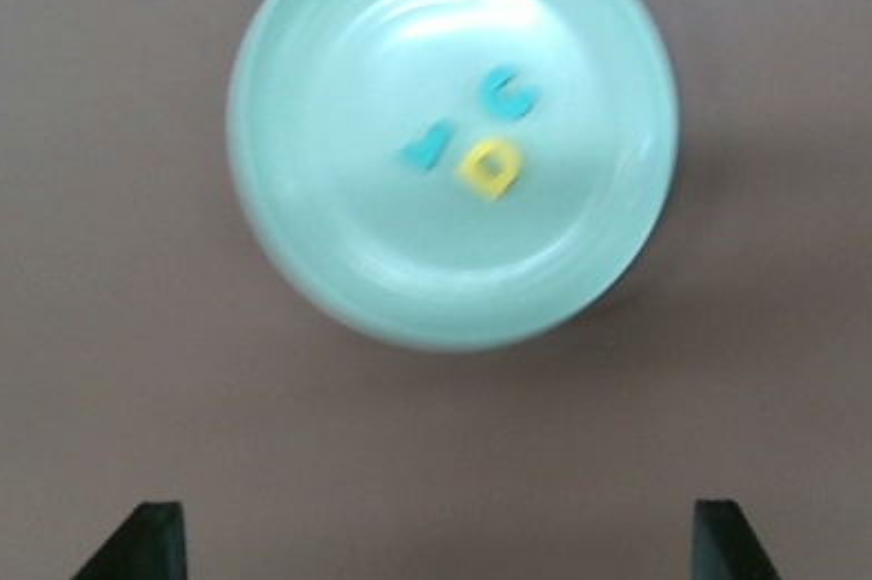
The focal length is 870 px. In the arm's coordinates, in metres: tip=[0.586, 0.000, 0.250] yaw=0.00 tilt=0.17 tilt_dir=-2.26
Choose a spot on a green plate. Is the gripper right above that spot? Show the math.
Green plate: pixel (452, 101)
Spot straight below the gripper: (528, 219)
Gap right in the image ≈ -0.034 m
Gap up in the image ≈ 0.054 m
Image right, in the arm's axes = (cos(yaw), sin(yaw)) = (cos(0.00), sin(0.00)) = (1.000, 0.000)
Image up, in the arm's axes = (-sin(yaw), cos(yaw)) = (0.000, 1.000)
Move = gap right × image right + gap up × image up = -0.034 × (1.000, 0.000) + 0.054 × (0.000, 1.000) = (-0.034, 0.054) m
Target = tip + move = (0.586, 0.000) + (-0.034, 0.054) = (0.552, 0.054) m
Length of the move = √((-0.034)² + 0.054²) = 0.064 m
Lined up (within 0.02 m)? 0.064 ≥ 0.02, so no
